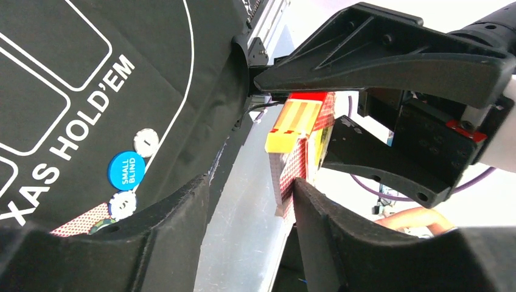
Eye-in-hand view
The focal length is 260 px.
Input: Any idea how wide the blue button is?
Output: 4.9 centimeters
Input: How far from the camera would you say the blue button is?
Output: 33.3 centimeters
